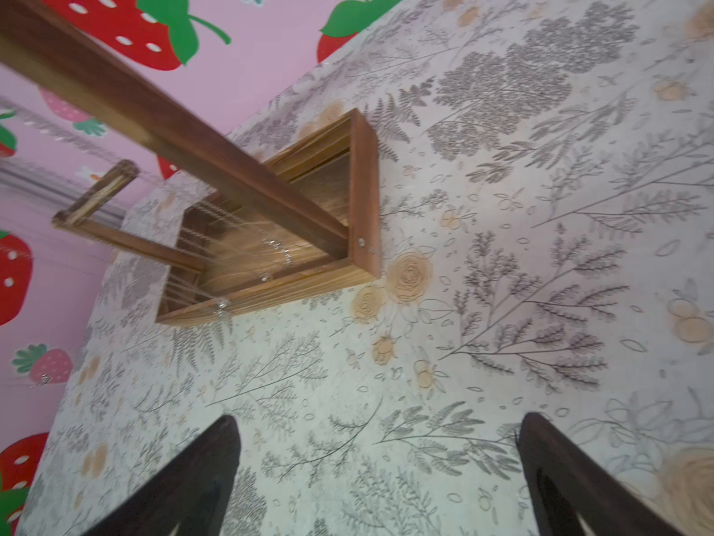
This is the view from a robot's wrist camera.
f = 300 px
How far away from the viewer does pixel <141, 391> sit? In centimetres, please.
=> 43.2 cm
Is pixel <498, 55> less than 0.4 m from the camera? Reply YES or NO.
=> YES
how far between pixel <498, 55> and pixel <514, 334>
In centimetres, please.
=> 22.4 cm
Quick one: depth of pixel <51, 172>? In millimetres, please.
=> 672 mm
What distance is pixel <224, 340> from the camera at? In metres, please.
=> 0.354 m
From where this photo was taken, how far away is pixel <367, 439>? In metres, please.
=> 0.215 m
